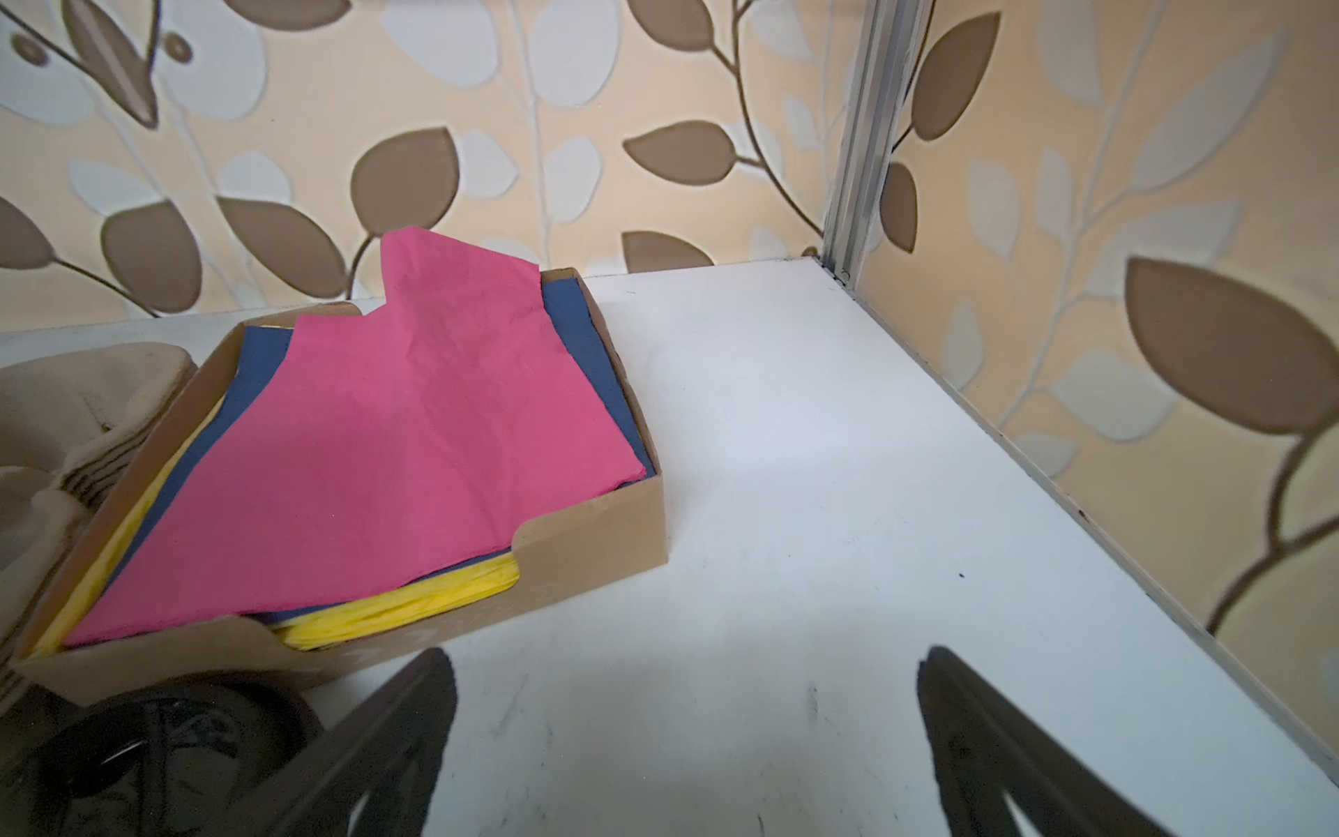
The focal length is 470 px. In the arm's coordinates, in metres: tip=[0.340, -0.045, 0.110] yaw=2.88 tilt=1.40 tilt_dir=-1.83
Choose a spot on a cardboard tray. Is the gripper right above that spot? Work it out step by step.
Cardboard tray: pixel (595, 536)
Where the gripper would land: (686, 836)
Error right in the picture ≈ -0.037 m
Error up in the picture ≈ 0.081 m
Picture right, in the arm's axes = (cos(yaw), sin(yaw)) = (cos(2.88), sin(2.88)) = (-0.966, 0.259)
Picture up, in the arm's axes = (-sin(yaw), cos(yaw)) = (-0.259, -0.966)
Move = error right * picture right + error up * picture up = -0.037 * (-0.966, 0.259) + 0.081 * (-0.259, -0.966) = (0.015, -0.088) m
Goal = tip + move = (0.340, -0.045) + (0.015, -0.088) = (0.355, -0.133) m
Distance to move = sqrt(0.015^2 + (-0.088)^2) = 0.089 m
Lined up (within 0.02 m)? 0.089 >= 0.02, so no
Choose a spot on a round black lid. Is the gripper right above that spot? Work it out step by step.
Round black lid: pixel (144, 754)
Where the gripper would land: (686, 836)
Error right in the picture ≈ -0.164 m
Error up in the picture ≈ 0.009 m
Picture right, in the arm's axes = (cos(yaw), sin(yaw)) = (cos(2.88), sin(2.88)) = (-0.966, 0.259)
Picture up, in the arm's axes = (-sin(yaw), cos(yaw)) = (-0.259, -0.966)
Move = error right * picture right + error up * picture up = -0.164 * (-0.966, 0.259) + 0.009 * (-0.259, -0.966) = (0.156, -0.051) m
Goal = tip + move = (0.340, -0.045) + (0.156, -0.051) = (0.496, -0.096) m
Distance to move = sqrt(0.156^2 + (-0.051)^2) = 0.164 m
Lined up (within 0.02 m)? 0.164 >= 0.02, so no
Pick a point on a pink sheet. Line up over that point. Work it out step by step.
Pink sheet: pixel (390, 449)
Where the gripper would land: (686, 836)
Error right in the picture ≈ -0.137 m
Error up in the picture ≈ 0.118 m
Picture right, in the arm's axes = (cos(yaw), sin(yaw)) = (cos(2.88), sin(2.88)) = (-0.966, 0.259)
Picture up, in the arm's axes = (-sin(yaw), cos(yaw)) = (-0.259, -0.966)
Move = error right * picture right + error up * picture up = -0.137 * (-0.966, 0.259) + 0.118 * (-0.259, -0.966) = (0.102, -0.149) m
Goal = tip + move = (0.340, -0.045) + (0.102, -0.149) = (0.442, -0.194) m
Distance to move = sqrt(0.102^2 + (-0.149)^2) = 0.181 m
Lined up already (within 0.02 m)? 0.181 >= 0.02, so no
